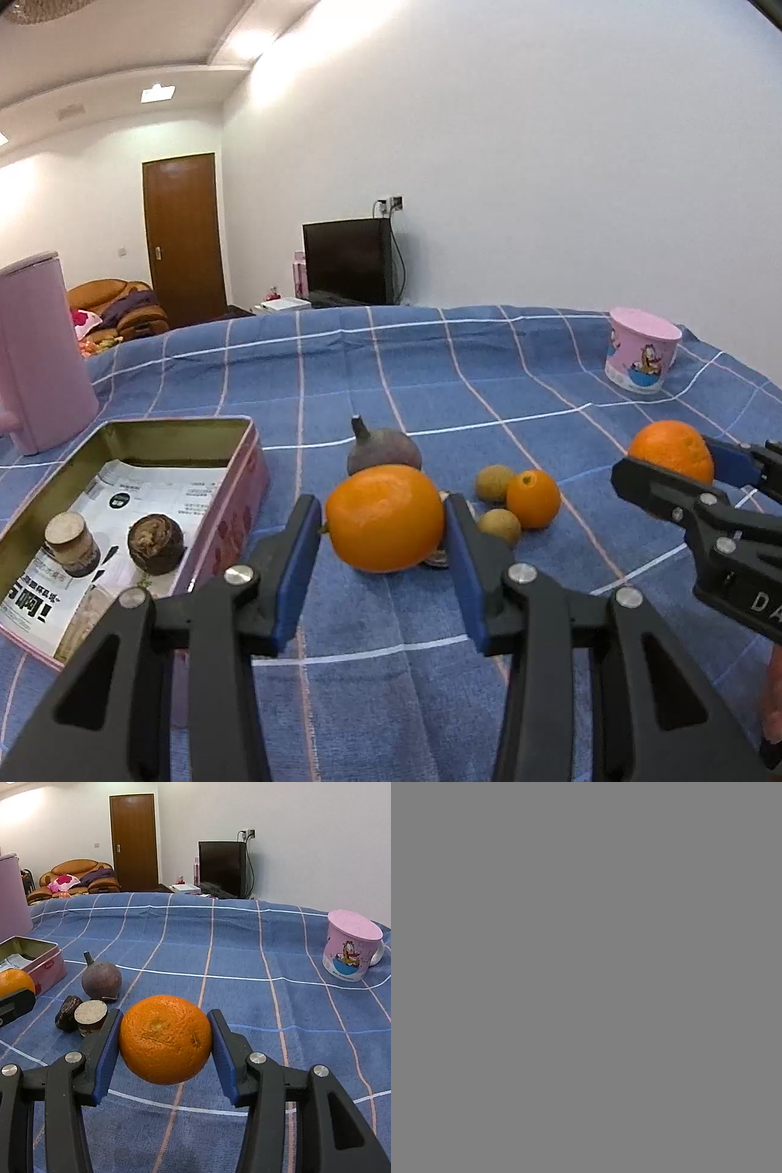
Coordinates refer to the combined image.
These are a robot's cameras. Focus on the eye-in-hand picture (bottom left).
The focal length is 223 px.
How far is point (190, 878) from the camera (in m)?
2.91
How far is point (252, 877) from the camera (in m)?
1.53
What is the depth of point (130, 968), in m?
0.32
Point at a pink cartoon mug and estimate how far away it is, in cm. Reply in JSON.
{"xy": [351, 948], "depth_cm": 23.1}
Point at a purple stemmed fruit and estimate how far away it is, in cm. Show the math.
Location: (102, 980)
Opposite edges: (81, 975), (121, 979)
Span in the image = √((121 - 81)² + (979 - 975)²) = 40 px
Actual span ≈ 4.7 cm
Distance = focal length · actual span / span in the image = 223 · 4.7 / 40 = 26.2 cm
